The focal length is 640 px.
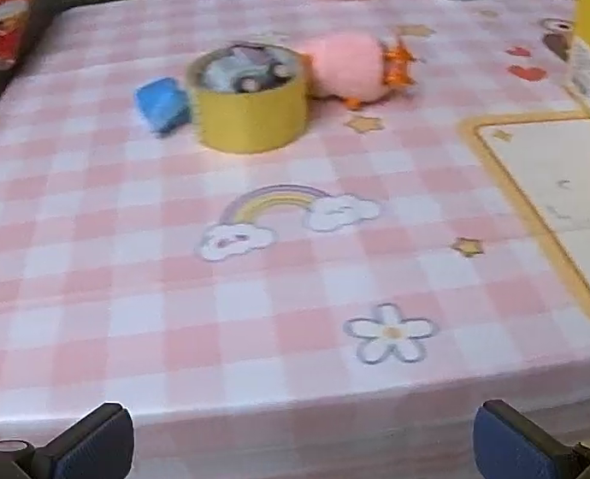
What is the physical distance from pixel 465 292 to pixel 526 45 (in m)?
0.359

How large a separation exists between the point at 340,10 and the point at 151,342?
46.4cm

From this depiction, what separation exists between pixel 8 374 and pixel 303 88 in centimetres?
25.9

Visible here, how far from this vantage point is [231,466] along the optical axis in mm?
274

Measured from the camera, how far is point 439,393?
0.878 ft

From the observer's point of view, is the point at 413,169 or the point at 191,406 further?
the point at 413,169

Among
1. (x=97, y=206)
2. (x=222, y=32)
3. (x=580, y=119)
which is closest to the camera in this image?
(x=97, y=206)

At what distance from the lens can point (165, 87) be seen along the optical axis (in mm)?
446

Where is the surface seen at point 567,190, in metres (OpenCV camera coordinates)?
(0.170, -0.032, 0.374)

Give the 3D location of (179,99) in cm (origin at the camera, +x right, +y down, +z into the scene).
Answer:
(-8.2, -9.9, 44.0)

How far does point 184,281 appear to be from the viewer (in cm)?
32.1

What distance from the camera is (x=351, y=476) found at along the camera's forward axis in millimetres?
284

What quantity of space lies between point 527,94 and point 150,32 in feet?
1.208

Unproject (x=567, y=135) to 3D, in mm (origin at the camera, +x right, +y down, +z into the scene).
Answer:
(196, -76, 428)

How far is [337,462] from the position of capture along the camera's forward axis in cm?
27.9

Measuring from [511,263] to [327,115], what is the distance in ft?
0.619

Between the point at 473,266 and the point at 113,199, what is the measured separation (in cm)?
21.5

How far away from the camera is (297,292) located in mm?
312

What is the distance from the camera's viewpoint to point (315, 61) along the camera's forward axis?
0.446 m

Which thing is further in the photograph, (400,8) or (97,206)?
(400,8)

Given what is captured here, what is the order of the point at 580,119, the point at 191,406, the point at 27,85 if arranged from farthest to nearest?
the point at 27,85
the point at 580,119
the point at 191,406

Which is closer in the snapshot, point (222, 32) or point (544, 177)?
point (544, 177)

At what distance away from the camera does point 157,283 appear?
1.051 feet
